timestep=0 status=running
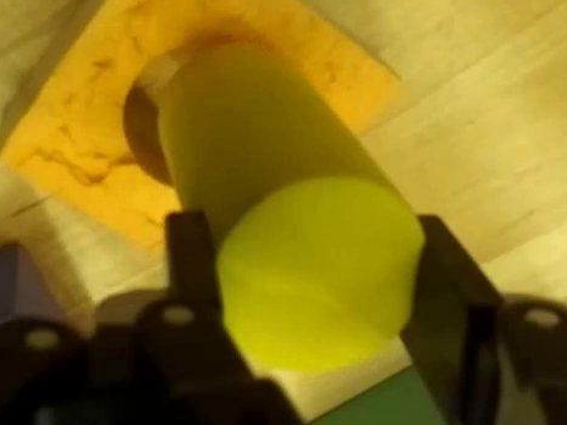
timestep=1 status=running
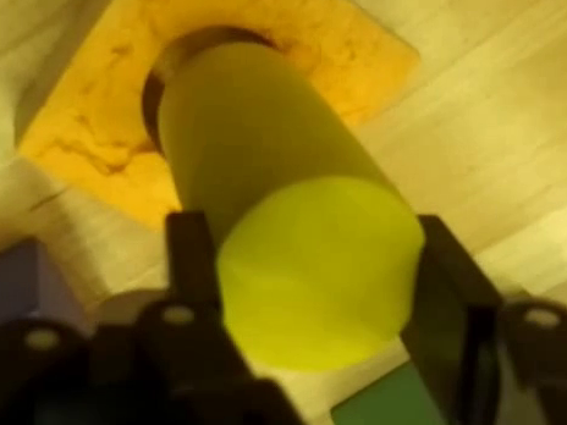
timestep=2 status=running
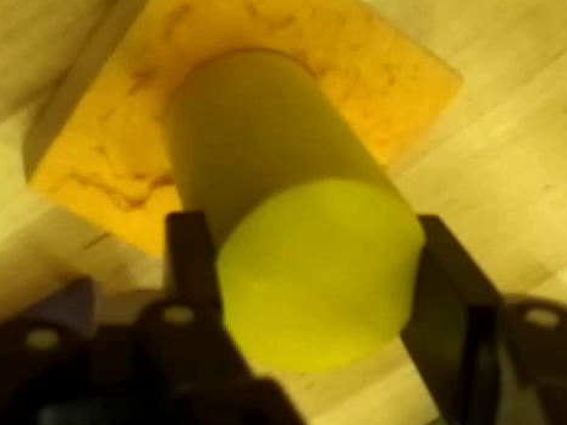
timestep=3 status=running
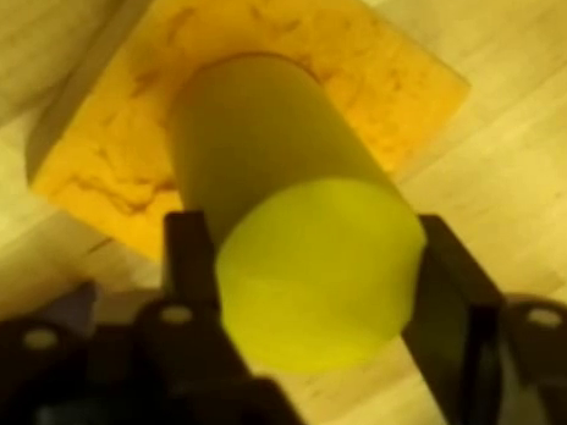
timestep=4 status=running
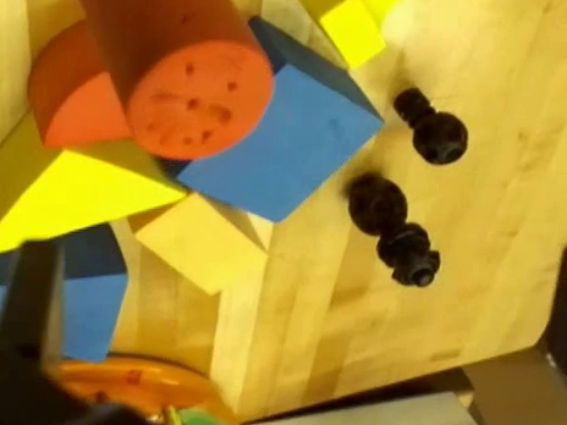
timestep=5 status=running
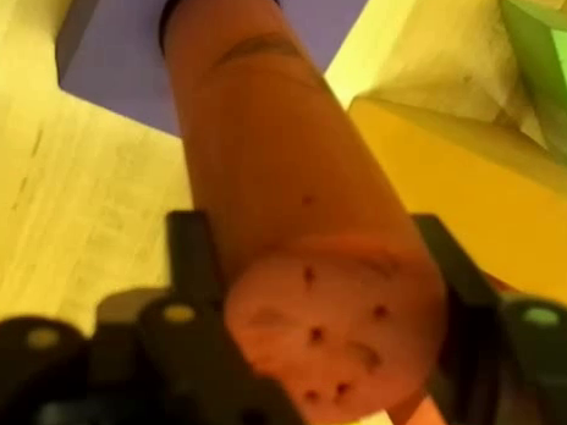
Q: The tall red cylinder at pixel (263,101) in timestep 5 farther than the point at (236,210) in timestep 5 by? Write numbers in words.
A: Three centimetres.
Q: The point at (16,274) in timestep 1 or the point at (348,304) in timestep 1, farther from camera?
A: The point at (16,274) in timestep 1.
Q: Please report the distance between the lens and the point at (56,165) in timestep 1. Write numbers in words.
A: Twenty-one centimetres.
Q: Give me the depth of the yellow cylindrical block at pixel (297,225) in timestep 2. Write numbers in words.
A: Fifteen centimetres.
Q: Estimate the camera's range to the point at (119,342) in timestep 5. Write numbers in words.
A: Thirteen centimetres.
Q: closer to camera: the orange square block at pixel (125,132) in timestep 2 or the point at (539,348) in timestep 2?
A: The point at (539,348) in timestep 2.
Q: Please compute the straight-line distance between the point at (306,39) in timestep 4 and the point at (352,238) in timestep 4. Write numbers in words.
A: Seventeen centimetres.
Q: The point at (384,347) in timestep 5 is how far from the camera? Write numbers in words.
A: Fifteen centimetres.
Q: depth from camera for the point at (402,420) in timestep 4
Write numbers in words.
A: Sixty-nine centimetres.
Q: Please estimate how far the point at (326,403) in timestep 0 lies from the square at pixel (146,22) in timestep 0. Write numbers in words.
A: Fifteen centimetres.
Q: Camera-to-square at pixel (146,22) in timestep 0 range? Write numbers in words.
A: Twenty-one centimetres.
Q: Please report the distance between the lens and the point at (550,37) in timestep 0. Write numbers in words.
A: Twenty-six centimetres.
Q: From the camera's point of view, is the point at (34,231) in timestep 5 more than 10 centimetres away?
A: Yes.
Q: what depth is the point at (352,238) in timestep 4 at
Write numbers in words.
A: Fifty-five centimetres.
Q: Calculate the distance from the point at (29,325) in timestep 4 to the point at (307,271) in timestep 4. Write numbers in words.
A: Forty-four centimetres.
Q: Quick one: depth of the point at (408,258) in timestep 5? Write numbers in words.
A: Fourteen centimetres.
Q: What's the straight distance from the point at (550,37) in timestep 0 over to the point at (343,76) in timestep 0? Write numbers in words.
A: Seven centimetres.
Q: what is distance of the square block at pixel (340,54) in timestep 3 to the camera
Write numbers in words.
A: Twenty centimetres.
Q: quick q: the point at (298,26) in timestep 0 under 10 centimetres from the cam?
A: No.
